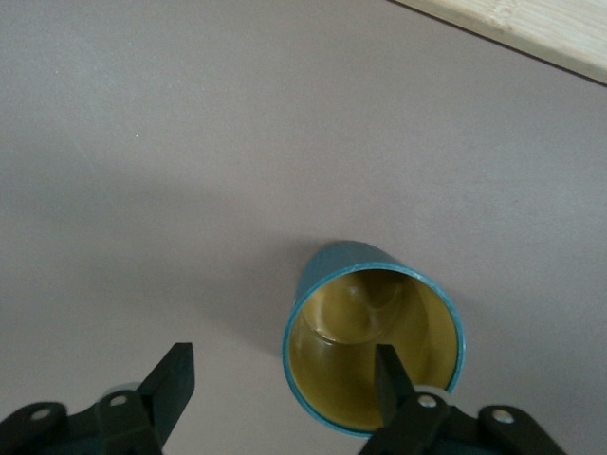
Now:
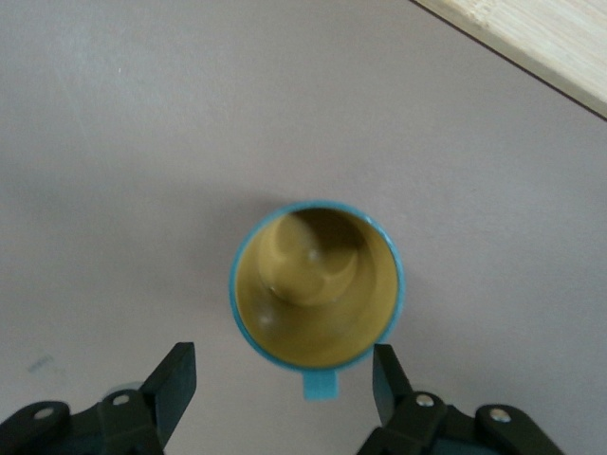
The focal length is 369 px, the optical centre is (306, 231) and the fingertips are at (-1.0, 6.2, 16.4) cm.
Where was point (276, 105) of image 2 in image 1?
[297, 145]
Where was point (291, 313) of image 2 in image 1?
[342, 354]
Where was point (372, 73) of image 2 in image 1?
[392, 96]
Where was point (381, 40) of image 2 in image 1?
[397, 60]
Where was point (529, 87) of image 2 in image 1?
[565, 84]
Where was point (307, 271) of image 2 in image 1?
[351, 308]
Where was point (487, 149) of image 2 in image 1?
[525, 156]
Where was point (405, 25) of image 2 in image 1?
[420, 40]
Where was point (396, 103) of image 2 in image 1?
[422, 124]
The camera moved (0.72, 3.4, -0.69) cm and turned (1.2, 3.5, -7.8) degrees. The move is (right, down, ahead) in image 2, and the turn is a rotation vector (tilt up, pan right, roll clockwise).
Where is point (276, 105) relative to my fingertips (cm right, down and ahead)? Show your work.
Same point in image 1: (297, 145)
Lens distortion: small
With the camera's turn undone = (297, 145) rotated by (-1.2, -3.5, 7.8) degrees = (286, 151)
Disparity in y = 151 - 105 = 46 px
Pixels from centre = 151 - 231 = -80 px
Depth = (focal length · move down - pixels from centre · move ahead) / disparity = (369 · 3.4 - (-80) · (-0.69)) / 46 = (1254.6 - 55.2) / 46 = 1199.4 / 46 = 26.1 cm
Right of the camera = (x - centre x) · depth / focal length = (276 - 306) · 26.1 / 369 = -2.1 cm
Down from the camera = (y - centre y) · depth / focal length = (105 - 231) · 26.1 / 369 = -8.9 cm
From the fingertips = (right, down, depth) - fingertips = (-2.1, -8.9, 26.1) - (-1.0, 6.2, 16.4) = (-1.1, -15.1, 9.7) cm
Between the fingers? no
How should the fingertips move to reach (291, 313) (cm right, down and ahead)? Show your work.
Same point in image 1: (342, 354)
Lens distortion: small
With the camera's turn undone = (342, 354) rotated by (-1.2, -3.5, 7.8) degrees = (302, 365)
Disparity in y = 365 - 313 = 52 px
Pixels from centre = 365 - 231 = 134 px
Depth = (focal length · move down - pixels from centre · move ahead) / disparity = (369 · 3.4 - 134 · (-0.69)) / 52 = (1254.6 - (-92.46)) / 52 = 1347.06 / 52 = 25.9 cm
Right of the camera = (x - centre x) · depth / focal length = (291 - 306) · 25.9 / 369 = -1.1 cm
Down from the camera = (y - centre y) · depth / focal length = (313 - 231) · 25.9 / 369 = 5.8 cm
From the fingertips = (right, down, depth) - fingertips = (-1.1, 5.8, 25.9) - (-1.0, 6.2, 16.4) = (-0.1, -0.4, 9.5) cm
Between the fingers? no
